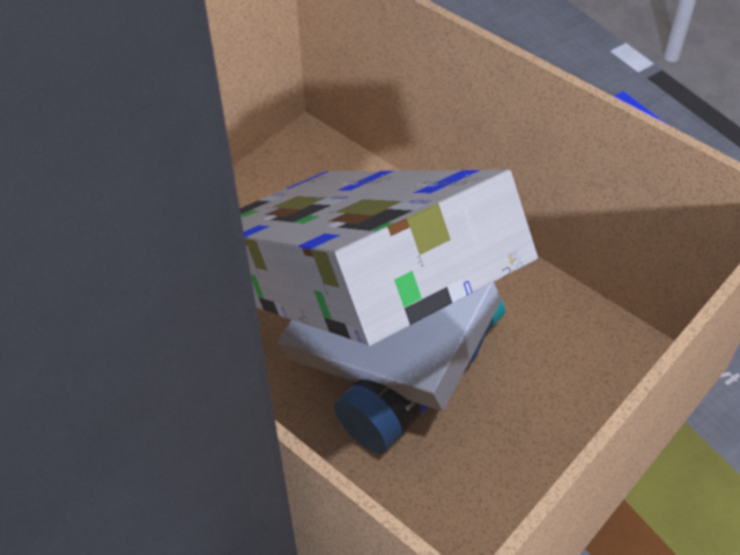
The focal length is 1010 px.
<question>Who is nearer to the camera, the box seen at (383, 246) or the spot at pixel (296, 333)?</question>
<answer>The box seen at (383, 246).</answer>
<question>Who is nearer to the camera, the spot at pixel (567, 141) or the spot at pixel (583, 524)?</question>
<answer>The spot at pixel (583, 524).</answer>
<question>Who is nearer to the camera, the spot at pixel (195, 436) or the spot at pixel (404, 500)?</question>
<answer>The spot at pixel (195, 436).</answer>
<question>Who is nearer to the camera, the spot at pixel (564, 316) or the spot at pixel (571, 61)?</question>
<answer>The spot at pixel (564, 316).</answer>
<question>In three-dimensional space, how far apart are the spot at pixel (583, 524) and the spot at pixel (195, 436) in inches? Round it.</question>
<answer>11 inches.</answer>
